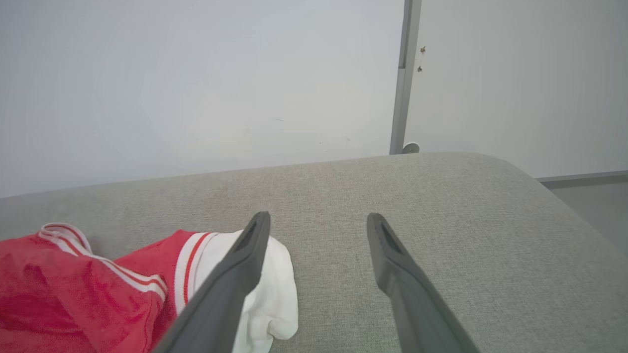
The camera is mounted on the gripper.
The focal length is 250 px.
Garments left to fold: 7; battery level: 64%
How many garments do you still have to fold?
7 garments
What depth would a depth sensor at the camera report for the spot at pixel (528, 48) (mm)? Reply in plain English.
530 mm or so.
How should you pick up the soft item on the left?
Pinch a fold and lift gently
The grey upright post at (406, 72) farther than the spot at pixel (515, 233) by (mm)? Reply in plain English.
I'd say 277 mm.
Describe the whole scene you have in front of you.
A crumpled red and white fabric item with striped trim lies on the left of a grey surface with a rounded corner. Behind the surface are plain white panels and a grey upright post. Two dark gripper fingers reach in from the bottom, and the right side of the surface is empty.
Are the camera and the spot at pixel (126, 312) separated by more than 410 mm? Reply YES or NO.
NO
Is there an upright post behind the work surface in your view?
Yes, an upright post stands behind it.
